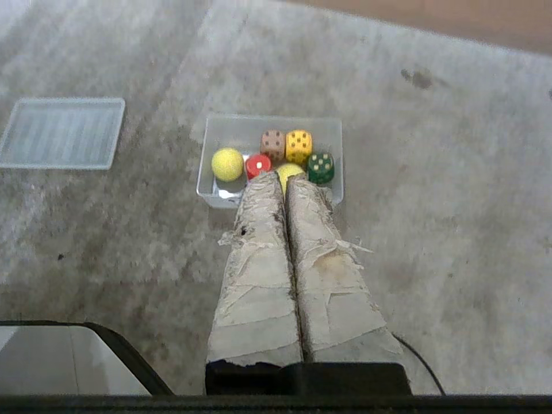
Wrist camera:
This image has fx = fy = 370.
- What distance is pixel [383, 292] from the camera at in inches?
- 26.8 inches
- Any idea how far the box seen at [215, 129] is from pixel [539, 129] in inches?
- 27.4 inches
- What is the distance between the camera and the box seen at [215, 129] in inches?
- 31.5 inches
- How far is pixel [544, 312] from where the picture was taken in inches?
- 26.9 inches
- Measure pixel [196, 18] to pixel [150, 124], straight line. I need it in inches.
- 13.5 inches
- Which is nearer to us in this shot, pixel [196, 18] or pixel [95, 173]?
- pixel [95, 173]
